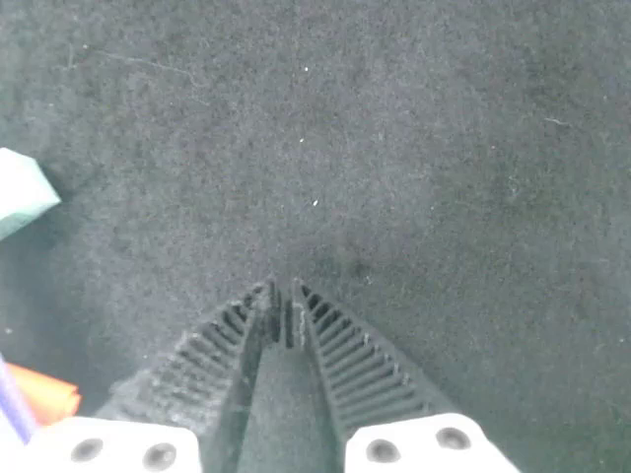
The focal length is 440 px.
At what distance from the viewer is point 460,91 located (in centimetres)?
15.6

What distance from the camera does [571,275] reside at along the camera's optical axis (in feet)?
0.499

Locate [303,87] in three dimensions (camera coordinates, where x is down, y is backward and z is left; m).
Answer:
(-0.052, -0.153, 0.007)

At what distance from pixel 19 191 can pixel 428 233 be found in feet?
0.431

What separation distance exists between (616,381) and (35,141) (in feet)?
0.686

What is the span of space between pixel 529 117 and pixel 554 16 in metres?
0.039

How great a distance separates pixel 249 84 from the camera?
6.00 inches

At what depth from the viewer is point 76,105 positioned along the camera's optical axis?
0.148 meters

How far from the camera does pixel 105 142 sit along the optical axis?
0.148 meters

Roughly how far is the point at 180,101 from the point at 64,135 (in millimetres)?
39

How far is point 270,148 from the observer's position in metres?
0.152

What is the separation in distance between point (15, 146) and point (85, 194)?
2.9cm

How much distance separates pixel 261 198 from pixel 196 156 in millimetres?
26

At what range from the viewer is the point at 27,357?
0.459ft

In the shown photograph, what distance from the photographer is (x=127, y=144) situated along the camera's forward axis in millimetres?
148

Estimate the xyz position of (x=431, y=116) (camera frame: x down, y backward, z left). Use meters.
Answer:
(-0.042, -0.155, -0.037)

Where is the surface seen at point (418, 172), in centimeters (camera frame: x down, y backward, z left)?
(-2.2, -15.3, -3.2)

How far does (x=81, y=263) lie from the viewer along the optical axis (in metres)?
0.144
